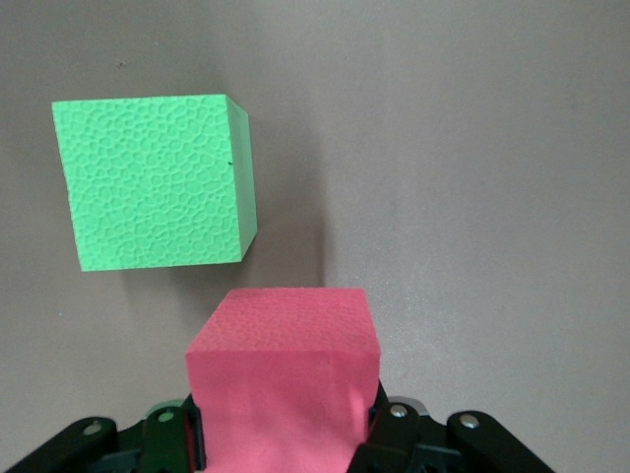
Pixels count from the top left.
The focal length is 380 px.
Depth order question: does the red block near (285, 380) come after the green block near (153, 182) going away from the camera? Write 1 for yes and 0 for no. 0
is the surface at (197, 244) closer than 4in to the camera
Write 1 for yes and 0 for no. 0
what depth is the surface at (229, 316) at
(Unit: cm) 14.1cm
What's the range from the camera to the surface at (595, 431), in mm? 248mm
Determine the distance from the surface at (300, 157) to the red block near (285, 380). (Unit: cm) 11.9cm
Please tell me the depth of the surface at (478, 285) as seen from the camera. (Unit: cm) 22.0cm
